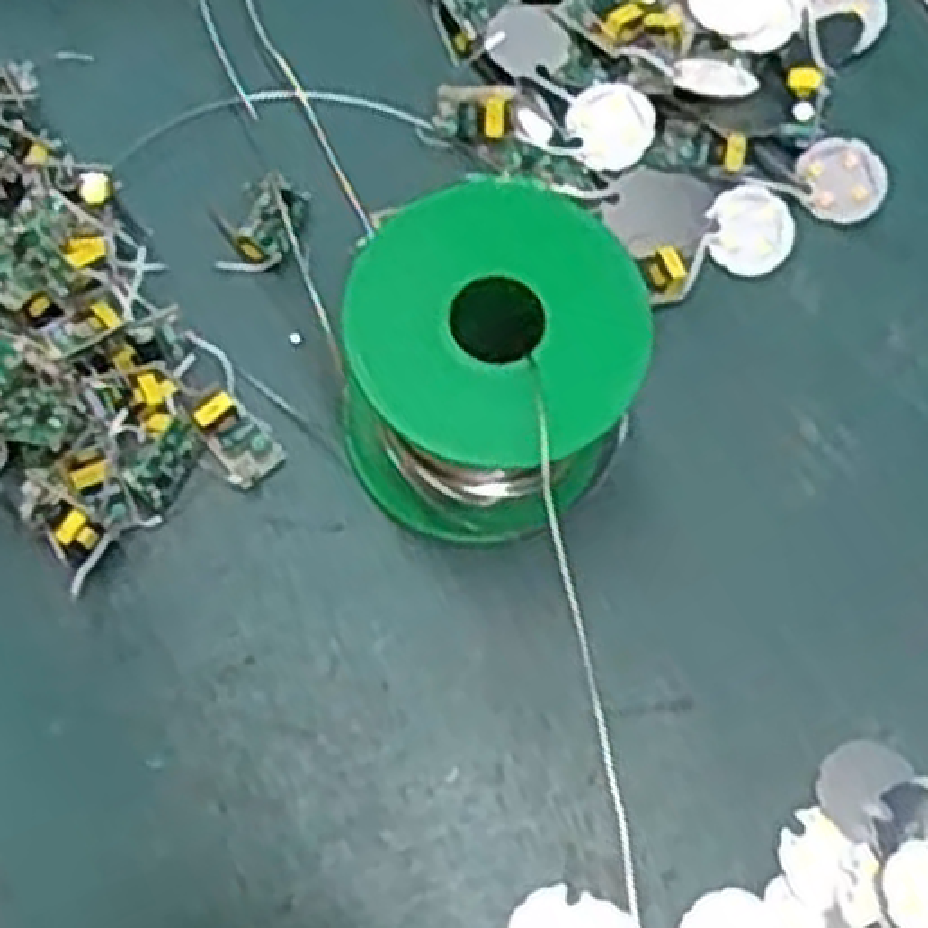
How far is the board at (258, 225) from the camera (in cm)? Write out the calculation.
Edges: (271, 173), (271, 273)
True size ≈ 2.8 cm
Apparent size = 273 − 173 = 100 px
Focal length ≈ 1410 px
Distance from the camera = focal length × true size / apparent size = 1410 × 2.8 / 100 = 39.5 cm
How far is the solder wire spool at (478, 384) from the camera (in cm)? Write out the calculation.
Edges: (497, 178), (497, 543)
True size ≈ 9.1 cm
Apparent size = 543 − 178 = 365 px
Distance from the camera = focal length × true size / apparent size = 1410 × 9.1 / 365 = 35.2 cm
